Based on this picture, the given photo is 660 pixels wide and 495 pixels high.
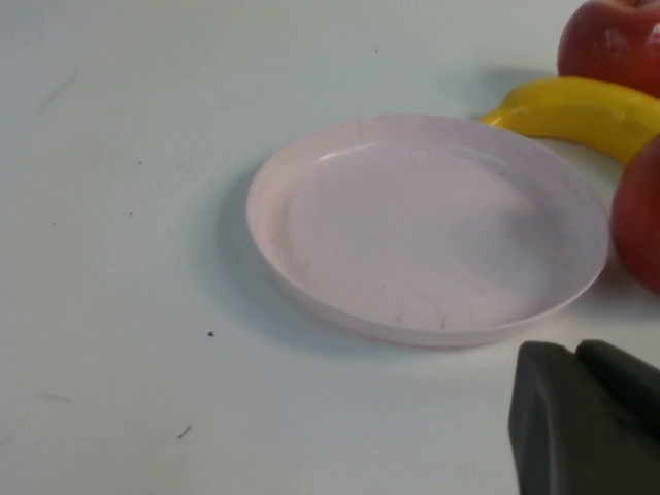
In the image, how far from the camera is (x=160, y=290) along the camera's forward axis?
0.300 metres

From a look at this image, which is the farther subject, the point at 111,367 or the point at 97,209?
the point at 97,209

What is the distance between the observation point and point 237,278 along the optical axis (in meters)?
0.308

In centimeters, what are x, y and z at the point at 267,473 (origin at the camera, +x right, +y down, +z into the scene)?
(-2.2, 7.9, 23.2)

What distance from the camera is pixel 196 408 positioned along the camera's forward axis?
0.252 meters

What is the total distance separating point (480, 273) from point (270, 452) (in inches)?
5.42

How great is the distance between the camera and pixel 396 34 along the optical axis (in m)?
0.532

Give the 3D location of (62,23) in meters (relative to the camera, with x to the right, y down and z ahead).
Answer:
(-0.219, -0.198, 0.524)

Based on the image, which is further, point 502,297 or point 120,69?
point 120,69

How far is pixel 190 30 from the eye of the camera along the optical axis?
52.2 cm

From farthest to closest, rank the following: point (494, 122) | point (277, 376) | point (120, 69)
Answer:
1. point (120, 69)
2. point (494, 122)
3. point (277, 376)

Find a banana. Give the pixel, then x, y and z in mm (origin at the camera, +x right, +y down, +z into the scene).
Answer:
(583,108), at (157, -94, 386)

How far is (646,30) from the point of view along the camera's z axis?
37.8 centimetres

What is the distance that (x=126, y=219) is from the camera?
0.339m

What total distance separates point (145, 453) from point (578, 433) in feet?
0.633

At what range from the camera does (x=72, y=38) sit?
503mm

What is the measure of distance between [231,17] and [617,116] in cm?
33.2

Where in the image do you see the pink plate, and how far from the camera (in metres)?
(428, 228), 0.336 metres
